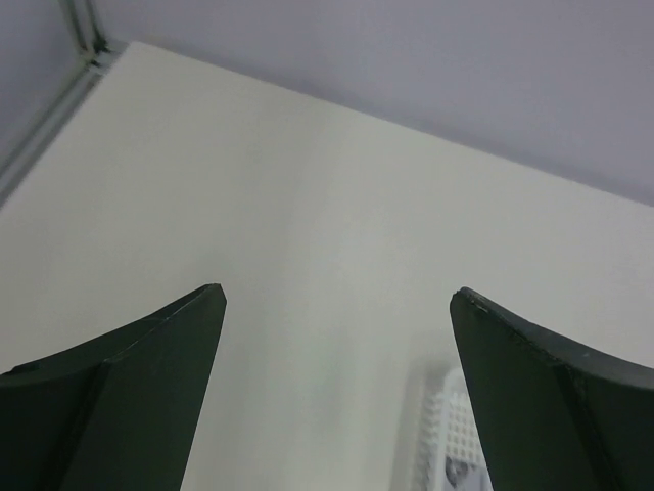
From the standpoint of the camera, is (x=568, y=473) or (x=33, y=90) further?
(x=33, y=90)

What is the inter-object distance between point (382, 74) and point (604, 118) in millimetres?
297

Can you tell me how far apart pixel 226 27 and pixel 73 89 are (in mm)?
206

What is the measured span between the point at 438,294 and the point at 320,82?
12.91 inches

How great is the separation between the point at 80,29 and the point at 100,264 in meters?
0.35

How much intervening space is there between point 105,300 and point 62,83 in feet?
1.04

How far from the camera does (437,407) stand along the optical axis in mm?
369

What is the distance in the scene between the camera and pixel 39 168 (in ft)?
1.32

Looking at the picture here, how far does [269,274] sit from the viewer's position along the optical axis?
40.2 centimetres

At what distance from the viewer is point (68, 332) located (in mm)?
332

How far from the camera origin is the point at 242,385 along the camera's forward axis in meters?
0.34

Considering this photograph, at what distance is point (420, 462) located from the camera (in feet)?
1.13

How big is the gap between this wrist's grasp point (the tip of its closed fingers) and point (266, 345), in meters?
0.24

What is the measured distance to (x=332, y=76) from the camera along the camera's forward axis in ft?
1.76

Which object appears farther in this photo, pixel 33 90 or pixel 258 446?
pixel 33 90

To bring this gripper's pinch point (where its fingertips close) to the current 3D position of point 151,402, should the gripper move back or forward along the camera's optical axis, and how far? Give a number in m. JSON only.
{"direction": "back", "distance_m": 0.054}

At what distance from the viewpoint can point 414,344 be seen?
40.0 centimetres

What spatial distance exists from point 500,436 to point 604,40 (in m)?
0.51

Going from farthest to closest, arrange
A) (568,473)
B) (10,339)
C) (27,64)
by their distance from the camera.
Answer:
1. (27,64)
2. (10,339)
3. (568,473)

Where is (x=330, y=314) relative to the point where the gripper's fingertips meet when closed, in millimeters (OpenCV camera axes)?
(-3, 48, 247)

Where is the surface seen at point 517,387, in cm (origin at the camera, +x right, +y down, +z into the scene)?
(4.4, 3.4, 9.4)

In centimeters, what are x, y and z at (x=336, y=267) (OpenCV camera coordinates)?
(0.5, 2.3, 42.4)

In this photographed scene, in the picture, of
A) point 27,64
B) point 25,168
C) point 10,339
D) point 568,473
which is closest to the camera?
point 568,473

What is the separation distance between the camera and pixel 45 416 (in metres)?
0.06

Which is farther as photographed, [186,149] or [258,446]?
[186,149]

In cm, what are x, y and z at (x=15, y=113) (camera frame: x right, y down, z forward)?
(-35.8, -15.1, 44.7)

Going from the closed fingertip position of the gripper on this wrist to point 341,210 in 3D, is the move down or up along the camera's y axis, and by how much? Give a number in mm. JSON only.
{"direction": "up", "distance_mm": 61}
